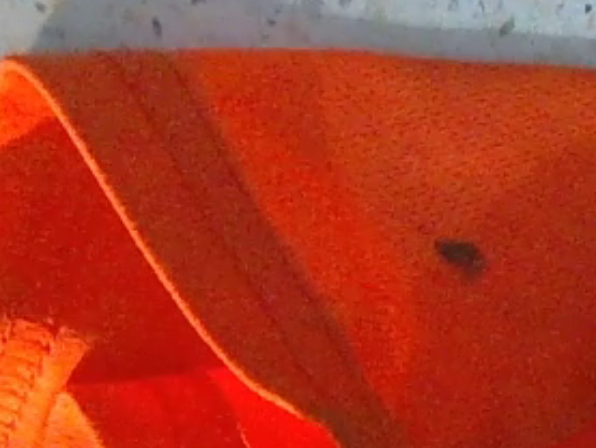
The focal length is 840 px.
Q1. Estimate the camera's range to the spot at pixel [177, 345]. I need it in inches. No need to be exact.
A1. 5 in.

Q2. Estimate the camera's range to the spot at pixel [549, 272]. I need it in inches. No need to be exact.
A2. 5 in.

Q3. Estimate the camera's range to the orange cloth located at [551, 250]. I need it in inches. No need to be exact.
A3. 5 in.

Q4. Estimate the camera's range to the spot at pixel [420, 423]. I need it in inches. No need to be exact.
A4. 5 in.

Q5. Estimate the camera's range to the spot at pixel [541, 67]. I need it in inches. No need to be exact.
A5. 5 in.

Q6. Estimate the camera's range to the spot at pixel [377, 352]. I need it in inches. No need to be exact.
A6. 5 in.

